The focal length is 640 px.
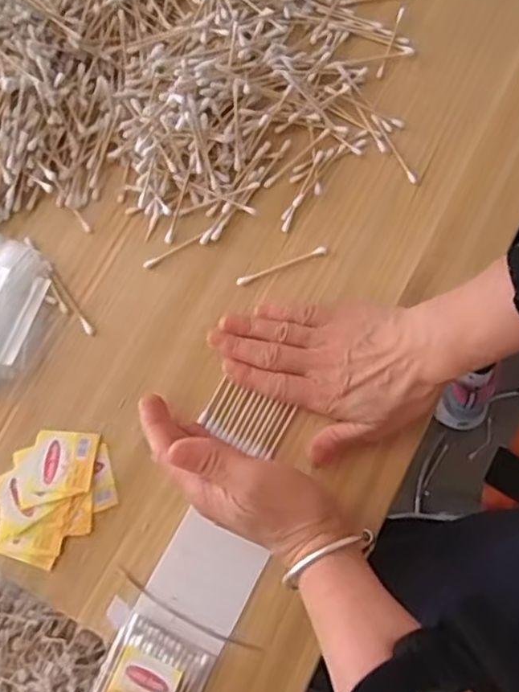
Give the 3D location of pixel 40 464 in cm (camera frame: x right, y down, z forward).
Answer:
(-14.5, 7.6, 47.4)

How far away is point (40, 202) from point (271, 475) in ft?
0.941

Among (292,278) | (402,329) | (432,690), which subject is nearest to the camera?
(432,690)

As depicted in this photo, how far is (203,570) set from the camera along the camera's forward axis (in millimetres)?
454

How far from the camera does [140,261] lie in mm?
495

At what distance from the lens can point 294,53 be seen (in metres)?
0.502

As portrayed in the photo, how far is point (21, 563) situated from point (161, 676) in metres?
0.118

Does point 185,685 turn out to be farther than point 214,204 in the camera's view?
No

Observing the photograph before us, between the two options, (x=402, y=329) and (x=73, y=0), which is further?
(x=73, y=0)

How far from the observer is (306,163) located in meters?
0.491

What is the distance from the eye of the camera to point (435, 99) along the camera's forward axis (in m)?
0.484

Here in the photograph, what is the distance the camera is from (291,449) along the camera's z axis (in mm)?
454

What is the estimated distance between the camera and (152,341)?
0.486 metres

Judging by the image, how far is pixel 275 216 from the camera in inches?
19.23

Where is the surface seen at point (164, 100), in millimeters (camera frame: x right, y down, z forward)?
(-70, -187, 473)

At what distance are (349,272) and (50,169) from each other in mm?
247

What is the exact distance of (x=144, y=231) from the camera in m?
0.498

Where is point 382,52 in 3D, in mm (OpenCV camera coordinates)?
(102, -246, 496)

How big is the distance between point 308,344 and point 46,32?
32.1 centimetres

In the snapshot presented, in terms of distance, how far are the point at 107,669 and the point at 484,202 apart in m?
0.405

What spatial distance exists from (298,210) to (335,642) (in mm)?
290

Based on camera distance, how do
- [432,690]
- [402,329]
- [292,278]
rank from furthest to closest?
[292,278] > [402,329] > [432,690]
